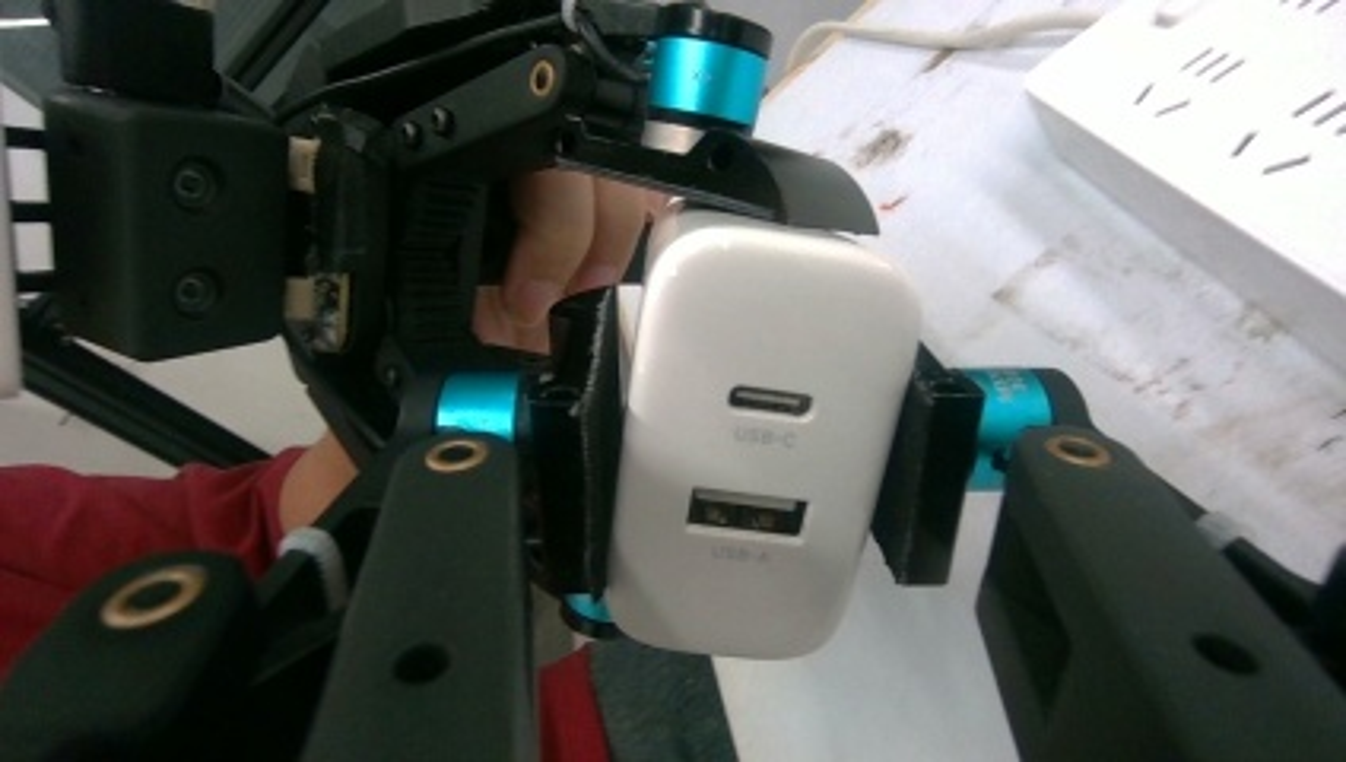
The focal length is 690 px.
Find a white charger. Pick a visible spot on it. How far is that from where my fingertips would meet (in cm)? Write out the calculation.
Where the fingertips would meet: at (726, 420), depth ≈ 11.2 cm
White charger: at (779, 325), depth ≈ 8.2 cm
Forward = object depth − fingertip depth = 8.2 − 11.2 = -3.0 cm
Right of the fingertips ≈ 0.4 cm
Down from the fingertips ≈ -1.3 cm
Distance = √(forward² + right² + down²) = √((-3.0)² + 0.4² + (-1.3)²) = 3.3 cm
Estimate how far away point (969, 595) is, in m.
0.17
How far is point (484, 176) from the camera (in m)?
0.13
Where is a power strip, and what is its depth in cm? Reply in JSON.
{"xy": [1188, 100], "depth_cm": 18.3}
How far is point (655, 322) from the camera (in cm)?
8.1
